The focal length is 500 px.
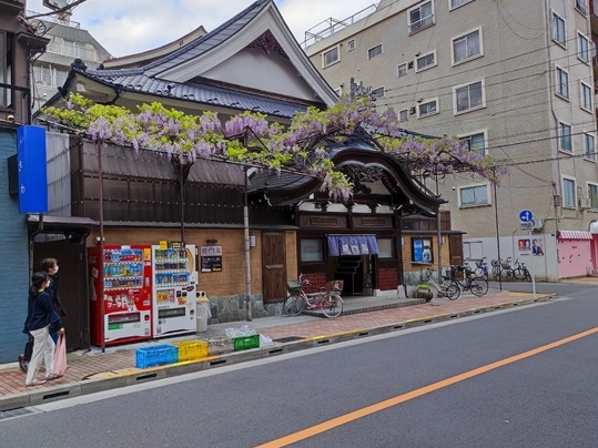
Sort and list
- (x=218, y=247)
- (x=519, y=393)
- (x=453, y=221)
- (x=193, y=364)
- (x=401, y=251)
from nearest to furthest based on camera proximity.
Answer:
(x=519, y=393) < (x=193, y=364) < (x=218, y=247) < (x=401, y=251) < (x=453, y=221)

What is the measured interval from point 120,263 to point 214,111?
690 centimetres

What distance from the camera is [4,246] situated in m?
9.04

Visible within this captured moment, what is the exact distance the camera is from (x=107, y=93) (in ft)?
45.8

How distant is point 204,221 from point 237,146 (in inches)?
88.1

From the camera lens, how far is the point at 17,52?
1013 centimetres

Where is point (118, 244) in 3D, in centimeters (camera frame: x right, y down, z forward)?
(-437, 50, 1189)

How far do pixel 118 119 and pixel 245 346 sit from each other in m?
5.73

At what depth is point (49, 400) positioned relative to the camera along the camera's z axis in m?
7.23

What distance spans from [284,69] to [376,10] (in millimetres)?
26065

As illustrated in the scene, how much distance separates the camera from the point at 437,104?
119 ft

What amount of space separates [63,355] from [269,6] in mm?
14833

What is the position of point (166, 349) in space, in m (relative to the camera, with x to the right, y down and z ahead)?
(-2.39, 2.28, 8.94)

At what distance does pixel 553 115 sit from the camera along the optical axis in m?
30.6

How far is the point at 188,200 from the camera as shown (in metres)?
13.4

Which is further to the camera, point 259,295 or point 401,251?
point 401,251

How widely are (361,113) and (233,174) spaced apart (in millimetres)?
4711

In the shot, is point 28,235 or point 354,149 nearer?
point 28,235

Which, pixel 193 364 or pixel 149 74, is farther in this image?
pixel 149 74

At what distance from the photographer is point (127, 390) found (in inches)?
302

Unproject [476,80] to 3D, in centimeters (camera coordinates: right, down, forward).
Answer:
(1183, -959, 3372)

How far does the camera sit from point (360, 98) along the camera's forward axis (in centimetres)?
1648

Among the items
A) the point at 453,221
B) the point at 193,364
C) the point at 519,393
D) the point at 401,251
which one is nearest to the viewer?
the point at 519,393
